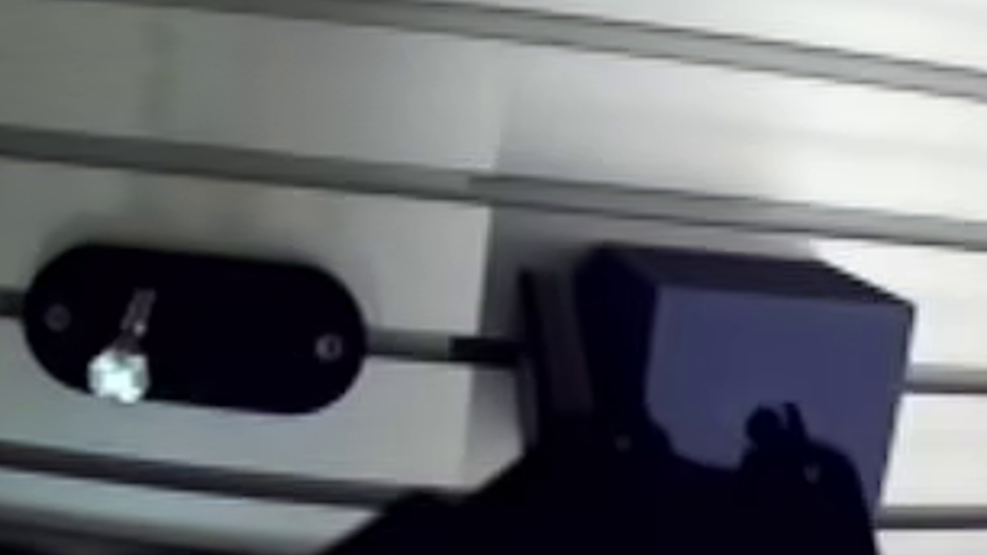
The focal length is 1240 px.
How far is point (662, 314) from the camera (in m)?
0.308
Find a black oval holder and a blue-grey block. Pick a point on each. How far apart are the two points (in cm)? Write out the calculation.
Black oval holder: at (249, 324), depth ≈ 36.1 cm
Blue-grey block: at (724, 337), depth ≈ 31.1 cm
Difference across the image ≈ 12.9 cm
Depth difference = 36.1 − 31.1 = 5.0 cm
Straight-line distance = √(difference across the image² + depth difference²) = √(12.9² + 5.0²) = 13.8 cm
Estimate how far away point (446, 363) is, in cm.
37.9
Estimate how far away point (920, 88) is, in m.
0.387
